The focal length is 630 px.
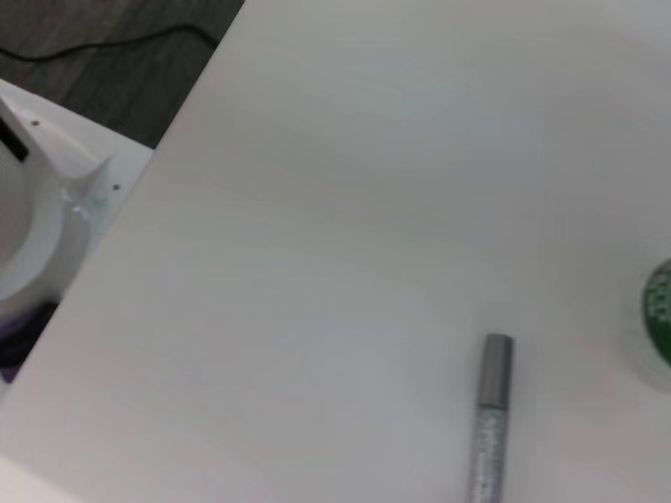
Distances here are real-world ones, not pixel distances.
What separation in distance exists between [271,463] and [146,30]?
122.8cm

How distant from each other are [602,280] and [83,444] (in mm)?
244

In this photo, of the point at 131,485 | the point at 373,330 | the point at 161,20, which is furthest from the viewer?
the point at 161,20

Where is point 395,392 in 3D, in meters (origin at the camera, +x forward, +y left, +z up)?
(0.281, -0.023, -0.062)

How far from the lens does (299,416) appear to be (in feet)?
0.898

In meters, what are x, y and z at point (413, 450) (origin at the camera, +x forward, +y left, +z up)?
(0.274, -0.030, -0.085)

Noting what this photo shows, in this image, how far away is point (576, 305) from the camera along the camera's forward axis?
30.1cm

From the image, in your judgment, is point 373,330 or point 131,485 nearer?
point 131,485

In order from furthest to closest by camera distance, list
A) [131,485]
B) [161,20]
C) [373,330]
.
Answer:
[161,20] → [373,330] → [131,485]

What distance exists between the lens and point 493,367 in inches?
11.23

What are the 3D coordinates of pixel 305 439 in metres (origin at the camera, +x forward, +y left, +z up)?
(0.271, 0.016, -0.080)

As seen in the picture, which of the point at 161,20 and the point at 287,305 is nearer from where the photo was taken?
the point at 287,305

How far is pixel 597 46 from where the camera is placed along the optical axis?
13.76 inches

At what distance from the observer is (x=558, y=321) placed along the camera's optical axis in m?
0.298

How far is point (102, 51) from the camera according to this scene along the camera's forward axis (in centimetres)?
128.7

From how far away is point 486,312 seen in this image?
0.296 metres

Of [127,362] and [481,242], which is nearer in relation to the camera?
[127,362]

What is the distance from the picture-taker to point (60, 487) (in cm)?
25.8

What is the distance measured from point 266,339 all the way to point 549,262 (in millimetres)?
140

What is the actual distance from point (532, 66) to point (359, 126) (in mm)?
101

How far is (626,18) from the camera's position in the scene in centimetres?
35.7

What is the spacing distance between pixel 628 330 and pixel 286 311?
0.160 metres

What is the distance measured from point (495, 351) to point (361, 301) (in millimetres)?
65
